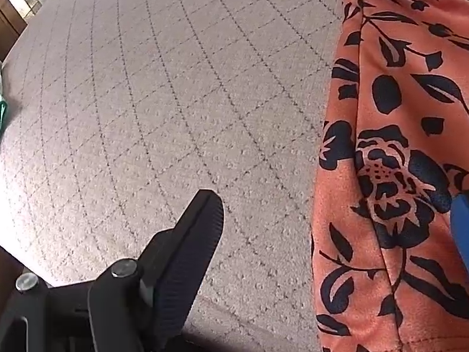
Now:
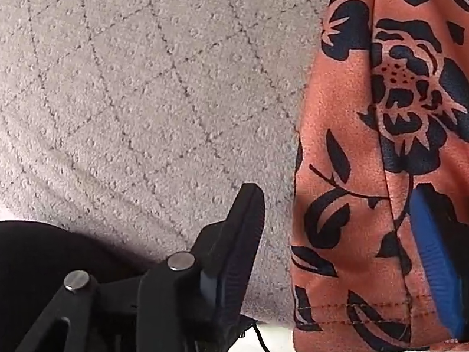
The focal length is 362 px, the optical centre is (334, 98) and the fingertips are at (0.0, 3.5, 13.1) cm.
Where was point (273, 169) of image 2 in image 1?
[297, 259]
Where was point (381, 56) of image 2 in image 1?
[362, 160]
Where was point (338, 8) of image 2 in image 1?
[328, 130]
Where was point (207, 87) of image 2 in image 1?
[243, 204]
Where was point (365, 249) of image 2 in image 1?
[369, 311]
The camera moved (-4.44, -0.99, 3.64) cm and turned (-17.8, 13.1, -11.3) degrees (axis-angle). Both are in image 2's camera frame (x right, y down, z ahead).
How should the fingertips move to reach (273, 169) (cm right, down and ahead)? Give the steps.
Same point in image 1: (297, 259)
Lens distortion: large, but it has little effect on this depth
Corrected for the turn = (297, 259) rotated by (17.8, -13.1, 11.3) degrees = (196, 125)
Parallax in x = 196 − 273 = -77 px
Pixels from centre = 196 − 334 = -138 px
Depth = (focal length × move right − pixels from centre × move ahead) / parallax = (362 × (-4.44) − (-138) × 3.64) / (-77) = (-1607.28 − (-502.32)) / (-77) = -1104.96 / (-77) = 14.4 cm
Right of the camera = (x − centre x) × depth / focal length = (273 − 334) × 14.4 / 362 = -2.4 cm
Down from the camera = (y − centre y) × depth / focal length = (169 − 98) × 14.4 / 362 = 2.8 cm
Offset = (right, down, depth) − fingertips = (-2.4, 2.8, 14.4) − (0.0, 3.5, 13.1) = (-2.4, -0.7, 1.3) cm
Between the fingers? maybe
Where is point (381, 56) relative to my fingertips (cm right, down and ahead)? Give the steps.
Same point in image 1: (362, 160)
Lens distortion: small
Corrected for the turn = (362, 160) rotated by (17.8, -13.1, 11.3) degrees = (277, 43)
Parallax in x = 277 − 381 = -104 px
Pixels from centre = 277 − 334 = -57 px
Depth = (focal length × move right − pixels from centre × move ahead) / parallax = (362 × (-4.44) − (-57) × 3.64) / (-104) = (-1607.28 − (-207.48)) / (-104) = -1399.8 / (-104) = 13.5 cm
Right of the camera = (x − centre x) × depth / focal length = (381 − 334) × 13.5 / 362 = 1.8 cm
Down from the camera = (y − centre y) × depth / focal length = (56 − 98) × 13.5 / 362 = -1.6 cm
Offset = (right, down, depth) − fingertips = (1.8, -1.6, 13.5) − (0.0, 3.5, 13.1) = (1.8, -5.1, 0.4) cm
Between the fingers? no
